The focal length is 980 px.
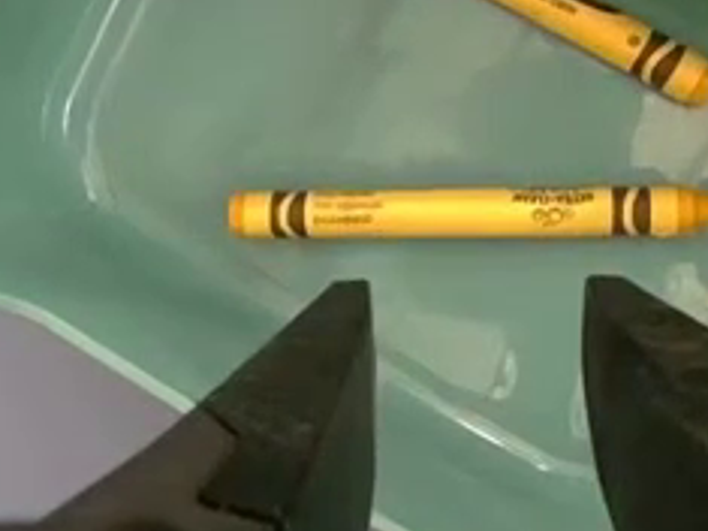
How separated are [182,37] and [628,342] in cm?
12.4

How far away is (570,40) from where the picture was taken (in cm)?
17.1

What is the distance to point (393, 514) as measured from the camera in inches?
6.23

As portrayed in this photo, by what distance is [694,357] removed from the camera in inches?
3.33

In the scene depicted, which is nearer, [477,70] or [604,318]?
[604,318]

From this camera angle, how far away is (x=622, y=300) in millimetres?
99

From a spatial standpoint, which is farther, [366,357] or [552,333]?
[552,333]

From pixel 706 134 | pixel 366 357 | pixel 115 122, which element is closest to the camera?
pixel 366 357

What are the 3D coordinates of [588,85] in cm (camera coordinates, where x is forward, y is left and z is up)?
(17.4, -4.2, 3.2)

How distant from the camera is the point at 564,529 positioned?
0.572ft

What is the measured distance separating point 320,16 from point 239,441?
12.6 cm

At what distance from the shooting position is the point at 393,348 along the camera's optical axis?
0.188 metres

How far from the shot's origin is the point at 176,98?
0.189 meters

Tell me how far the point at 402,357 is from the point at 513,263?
0.090 ft

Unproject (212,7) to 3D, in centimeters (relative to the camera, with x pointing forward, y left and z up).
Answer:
(18.6, 2.7, 4.9)

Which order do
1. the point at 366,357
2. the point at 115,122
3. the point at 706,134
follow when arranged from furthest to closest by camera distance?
the point at 115,122 → the point at 706,134 → the point at 366,357

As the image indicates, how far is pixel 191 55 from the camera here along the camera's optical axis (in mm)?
188

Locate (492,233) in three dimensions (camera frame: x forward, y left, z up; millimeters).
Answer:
(175, -25, 6)

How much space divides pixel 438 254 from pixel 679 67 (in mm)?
54

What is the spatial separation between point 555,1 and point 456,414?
0.077m

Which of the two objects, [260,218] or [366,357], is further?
[260,218]

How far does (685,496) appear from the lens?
8.0cm
